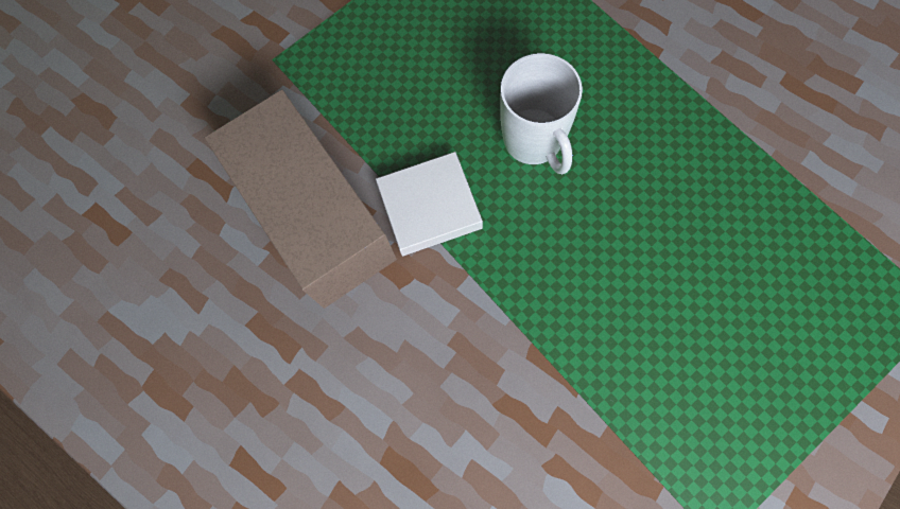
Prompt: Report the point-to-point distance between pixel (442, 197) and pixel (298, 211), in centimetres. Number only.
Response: 14.9

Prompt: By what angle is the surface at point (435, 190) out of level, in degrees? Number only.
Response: 0

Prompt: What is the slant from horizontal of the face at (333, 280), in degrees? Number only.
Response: 90

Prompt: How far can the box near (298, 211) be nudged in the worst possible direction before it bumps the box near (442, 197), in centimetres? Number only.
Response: 0.7

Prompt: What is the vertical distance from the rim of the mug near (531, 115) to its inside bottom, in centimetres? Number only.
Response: 9.6

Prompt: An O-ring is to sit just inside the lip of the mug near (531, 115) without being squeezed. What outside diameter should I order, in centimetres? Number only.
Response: 7.3

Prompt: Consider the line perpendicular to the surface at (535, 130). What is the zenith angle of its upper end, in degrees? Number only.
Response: 90

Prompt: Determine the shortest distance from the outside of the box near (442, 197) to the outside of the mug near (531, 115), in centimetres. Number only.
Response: 5.3

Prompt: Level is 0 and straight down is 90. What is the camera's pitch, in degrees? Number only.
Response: 73

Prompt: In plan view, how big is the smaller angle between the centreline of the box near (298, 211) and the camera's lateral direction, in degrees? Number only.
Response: 55

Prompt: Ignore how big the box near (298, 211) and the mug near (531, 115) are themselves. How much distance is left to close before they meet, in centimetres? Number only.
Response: 16.2

